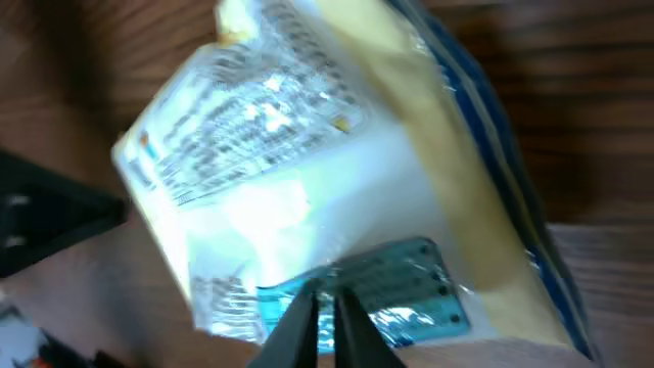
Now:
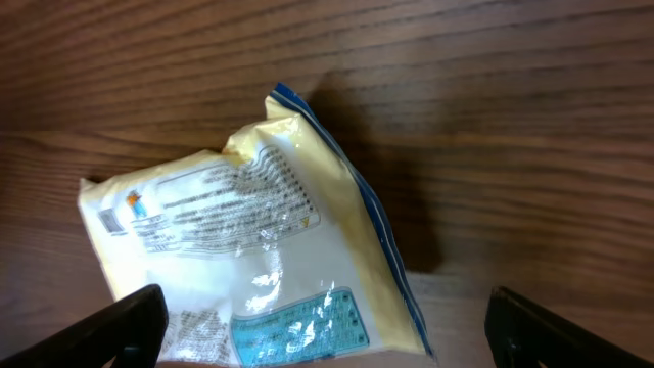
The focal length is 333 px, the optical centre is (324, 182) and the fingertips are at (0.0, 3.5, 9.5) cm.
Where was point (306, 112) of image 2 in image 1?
out of view
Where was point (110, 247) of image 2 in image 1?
[150, 204]
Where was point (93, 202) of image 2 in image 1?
[122, 153]
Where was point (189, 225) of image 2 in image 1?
[190, 158]
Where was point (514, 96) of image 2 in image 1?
out of view
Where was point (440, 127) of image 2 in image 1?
out of view
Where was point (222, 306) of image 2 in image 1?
[245, 270]
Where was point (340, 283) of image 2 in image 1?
[412, 229]
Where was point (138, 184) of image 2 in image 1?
[144, 119]
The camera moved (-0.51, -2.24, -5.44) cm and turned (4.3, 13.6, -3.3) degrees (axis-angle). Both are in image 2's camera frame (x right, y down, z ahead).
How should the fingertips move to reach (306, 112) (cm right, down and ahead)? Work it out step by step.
Match in image 1: out of view, so can't triangulate
Depth by eye ≈ 13.6 cm
Right of the camera = (x - centre x) * depth / focal length = (306 - 324) * 13.6 / 333 = -0.7 cm
Down from the camera = (y - centre y) * depth / focal length = (112 - 182) * 13.6 / 333 = -2.9 cm
Offset = (right, down, depth) - fingertips = (-0.7, -2.9, 13.6) - (0.0, 3.5, 9.5) = (-0.7, -6.4, 4.1) cm
If I closed now, would that point be between the fingertips? no
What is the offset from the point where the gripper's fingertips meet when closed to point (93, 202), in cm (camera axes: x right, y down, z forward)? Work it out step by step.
Match in image 1: (122, 153)
Lens distortion: small
Corrected for the turn = (122, 153) rotated by (-4.3, -13.6, 3.3) degrees = (-4, 158)
Shift in x = -4 - 93 = -97 px
Pixels from centre = -4 - 324 = -328 px
Depth = (focal length * move right - pixels from centre * move ahead) / shift = (333 * (-0.51) - (-328) * (-5.44)) / (-97) = (-169.83 - 1784.32) / (-97) = -1954.15 / (-97) = 20.1 cm
Right of the camera ≈ -14.1 cm
Down from the camera ≈ 1.2 cm
Offset = (right, down, depth) - fingertips = (-14.1, 1.2, 20.1) - (0.0, 3.5, 9.5) = (-14.1, -2.3, 10.6) cm
If I closed now, would that point be between the fingertips? no
